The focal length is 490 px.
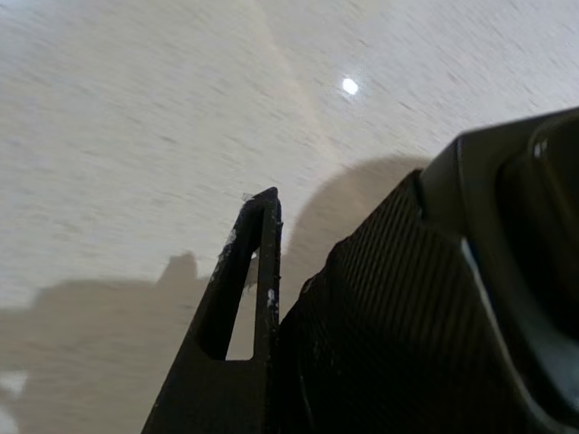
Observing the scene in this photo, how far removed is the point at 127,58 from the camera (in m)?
0.275

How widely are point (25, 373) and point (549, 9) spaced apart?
1.183 ft

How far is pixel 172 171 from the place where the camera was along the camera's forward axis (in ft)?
0.836

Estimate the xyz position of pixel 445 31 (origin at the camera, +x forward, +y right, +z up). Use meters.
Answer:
(0.297, 0.095, 0.112)

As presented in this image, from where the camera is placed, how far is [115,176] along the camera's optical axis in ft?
0.825

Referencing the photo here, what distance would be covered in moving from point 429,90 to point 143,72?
0.527 feet

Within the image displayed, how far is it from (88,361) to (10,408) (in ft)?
0.118

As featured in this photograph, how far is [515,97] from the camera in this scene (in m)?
0.284

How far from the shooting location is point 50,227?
0.787 ft

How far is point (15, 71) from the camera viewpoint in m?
0.267

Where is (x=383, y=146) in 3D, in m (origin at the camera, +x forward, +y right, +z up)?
(0.265, 0.051, 0.038)

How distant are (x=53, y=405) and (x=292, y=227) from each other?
5.27 inches

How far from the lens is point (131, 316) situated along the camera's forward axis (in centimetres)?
22.8

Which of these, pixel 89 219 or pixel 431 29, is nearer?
pixel 89 219

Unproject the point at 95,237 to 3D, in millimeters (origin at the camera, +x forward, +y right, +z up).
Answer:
(240, -95, -10)

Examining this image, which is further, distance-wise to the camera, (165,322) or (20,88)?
(20,88)

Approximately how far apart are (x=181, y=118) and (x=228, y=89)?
0.031 meters

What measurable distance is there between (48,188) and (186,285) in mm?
86

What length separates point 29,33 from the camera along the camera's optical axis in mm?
275

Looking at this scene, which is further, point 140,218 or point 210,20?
point 210,20

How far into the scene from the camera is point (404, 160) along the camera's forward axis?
0.263 metres
